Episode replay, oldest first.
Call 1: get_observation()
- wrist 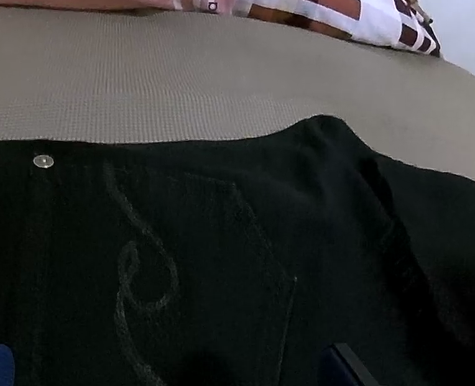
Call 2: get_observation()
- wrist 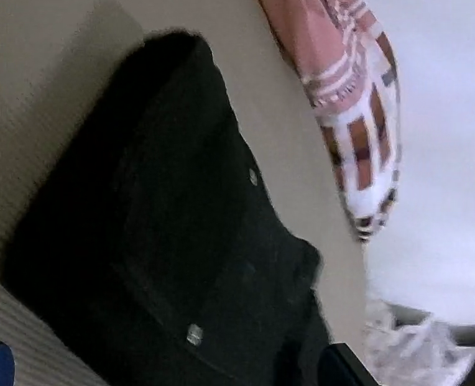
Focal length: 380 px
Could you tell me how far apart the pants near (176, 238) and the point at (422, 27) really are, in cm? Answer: 70.3
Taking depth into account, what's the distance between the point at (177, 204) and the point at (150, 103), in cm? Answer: 4.8
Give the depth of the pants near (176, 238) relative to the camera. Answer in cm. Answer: 17.1
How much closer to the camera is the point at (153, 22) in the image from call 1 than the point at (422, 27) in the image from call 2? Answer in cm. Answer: 23.1
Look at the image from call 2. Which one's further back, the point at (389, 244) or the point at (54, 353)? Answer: point at (389, 244)
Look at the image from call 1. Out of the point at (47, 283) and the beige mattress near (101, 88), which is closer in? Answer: point at (47, 283)
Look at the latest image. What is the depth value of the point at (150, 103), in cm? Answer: 15.5
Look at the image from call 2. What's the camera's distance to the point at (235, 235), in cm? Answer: 23.1
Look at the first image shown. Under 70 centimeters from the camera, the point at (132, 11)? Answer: yes
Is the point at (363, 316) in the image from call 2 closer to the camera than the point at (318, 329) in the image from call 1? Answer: no
